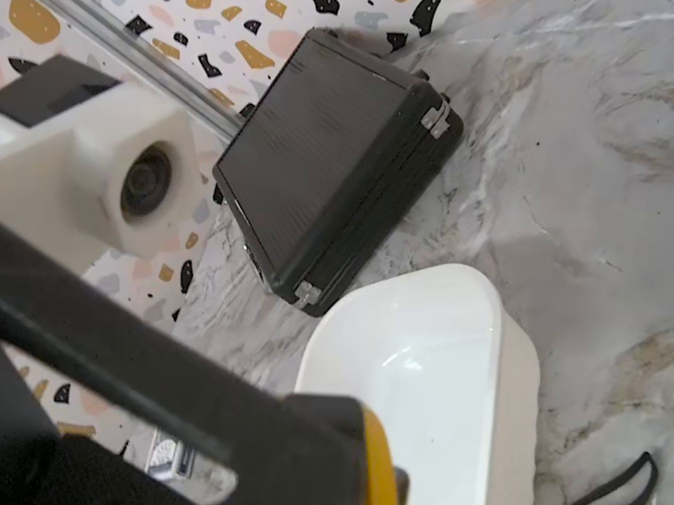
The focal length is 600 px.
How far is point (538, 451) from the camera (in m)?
0.337
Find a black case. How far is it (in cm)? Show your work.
Position in the image: (344, 144)
Edge pixels: (253, 262), (398, 68)
Span in pixels = sqrt((398 - 253)**2 + (262 - 68)**2) = 242 px
Actual span ~ 20.0 cm
Distance from the camera = focal length * actual span / span in pixels = 600 * 20.0 / 242 = 49.6 cm
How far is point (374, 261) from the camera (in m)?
0.524
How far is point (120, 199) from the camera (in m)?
0.141
